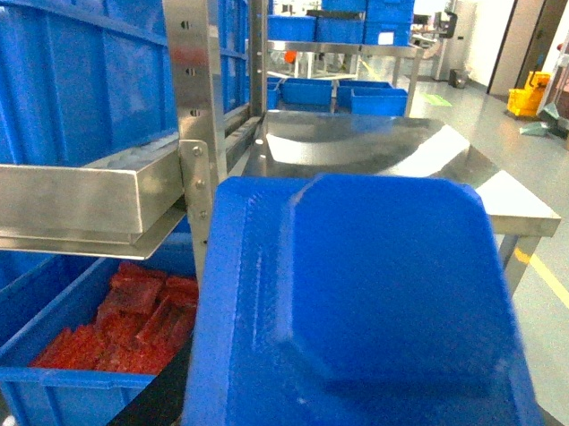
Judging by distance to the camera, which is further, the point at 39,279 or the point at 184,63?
the point at 39,279

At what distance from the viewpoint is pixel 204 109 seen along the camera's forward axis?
46.0cm

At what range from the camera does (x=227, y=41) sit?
896 millimetres

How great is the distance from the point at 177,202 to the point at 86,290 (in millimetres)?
549

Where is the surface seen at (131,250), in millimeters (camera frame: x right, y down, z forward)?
(-172, 42, 414)

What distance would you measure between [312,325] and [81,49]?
1.547ft

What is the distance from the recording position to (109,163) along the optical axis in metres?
0.40

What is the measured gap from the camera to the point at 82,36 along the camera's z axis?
1.368 ft

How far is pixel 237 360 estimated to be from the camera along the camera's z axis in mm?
60

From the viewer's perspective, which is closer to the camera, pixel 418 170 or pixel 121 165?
pixel 121 165

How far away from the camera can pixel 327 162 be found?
782 millimetres

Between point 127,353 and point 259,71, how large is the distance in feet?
2.62

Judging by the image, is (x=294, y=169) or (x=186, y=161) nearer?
(x=186, y=161)

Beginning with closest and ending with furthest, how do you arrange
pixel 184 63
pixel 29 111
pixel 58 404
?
pixel 29 111, pixel 184 63, pixel 58 404

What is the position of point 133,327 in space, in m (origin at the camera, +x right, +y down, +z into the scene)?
(-0.352, 0.267, 0.851)

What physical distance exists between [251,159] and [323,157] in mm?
158

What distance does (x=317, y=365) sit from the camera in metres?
0.06

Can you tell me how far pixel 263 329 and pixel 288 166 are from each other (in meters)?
0.70

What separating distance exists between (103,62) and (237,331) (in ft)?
1.63

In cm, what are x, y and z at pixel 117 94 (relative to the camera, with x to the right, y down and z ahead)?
(-22.4, -16.0, 50.1)

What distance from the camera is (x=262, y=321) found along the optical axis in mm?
63

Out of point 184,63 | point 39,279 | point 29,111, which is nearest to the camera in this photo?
point 29,111

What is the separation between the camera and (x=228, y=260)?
7.0 cm
